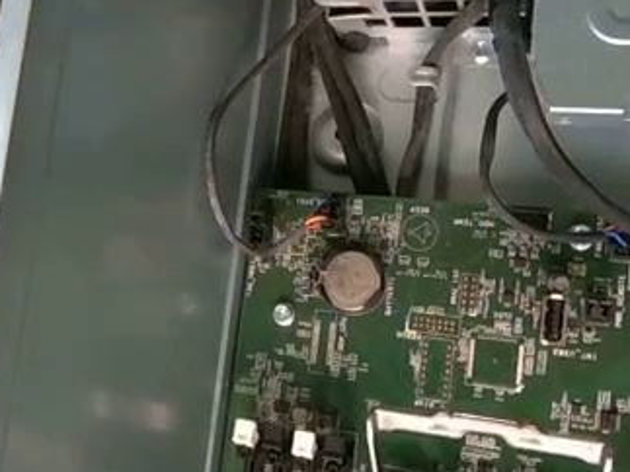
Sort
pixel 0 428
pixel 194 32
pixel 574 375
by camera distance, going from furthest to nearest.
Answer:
pixel 574 375 > pixel 194 32 > pixel 0 428

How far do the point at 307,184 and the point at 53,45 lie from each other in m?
0.146

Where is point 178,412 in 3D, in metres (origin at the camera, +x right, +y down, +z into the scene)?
(-0.042, 0.054, 0.233)

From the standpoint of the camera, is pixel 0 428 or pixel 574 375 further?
pixel 574 375

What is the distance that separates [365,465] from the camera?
0.836 ft

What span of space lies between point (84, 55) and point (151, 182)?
47 millimetres

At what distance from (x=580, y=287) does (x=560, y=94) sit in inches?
3.53

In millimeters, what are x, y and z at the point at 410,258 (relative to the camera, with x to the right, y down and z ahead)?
(31, 7, 258)

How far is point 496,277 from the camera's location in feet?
0.828

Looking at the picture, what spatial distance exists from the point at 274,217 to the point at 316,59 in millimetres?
61

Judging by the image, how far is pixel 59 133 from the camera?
152 millimetres

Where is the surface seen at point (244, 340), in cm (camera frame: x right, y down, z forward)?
(-2.5, 3.6, 26.7)

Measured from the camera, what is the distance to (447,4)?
249 millimetres

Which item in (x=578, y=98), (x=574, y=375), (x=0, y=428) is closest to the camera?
(x=0, y=428)

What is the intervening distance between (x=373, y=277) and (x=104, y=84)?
0.118 meters

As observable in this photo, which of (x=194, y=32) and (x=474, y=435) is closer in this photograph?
(x=194, y=32)

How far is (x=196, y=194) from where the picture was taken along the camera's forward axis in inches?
9.01

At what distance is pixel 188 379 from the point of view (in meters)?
0.237

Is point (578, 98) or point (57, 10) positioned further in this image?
point (578, 98)

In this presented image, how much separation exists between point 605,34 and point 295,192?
0.121 meters

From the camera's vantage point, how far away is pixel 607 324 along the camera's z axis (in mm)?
243

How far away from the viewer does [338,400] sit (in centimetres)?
25.9

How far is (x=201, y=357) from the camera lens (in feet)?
0.810
